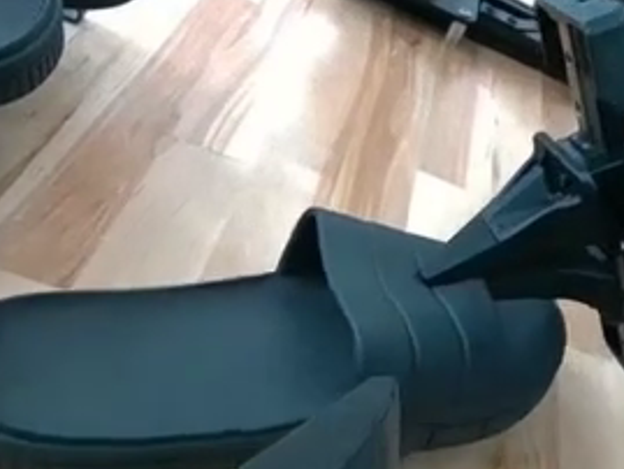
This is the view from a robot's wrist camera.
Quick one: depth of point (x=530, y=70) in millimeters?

621 millimetres

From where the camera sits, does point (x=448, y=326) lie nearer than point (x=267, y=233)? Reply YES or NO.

YES

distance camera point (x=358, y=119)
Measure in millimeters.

491 millimetres

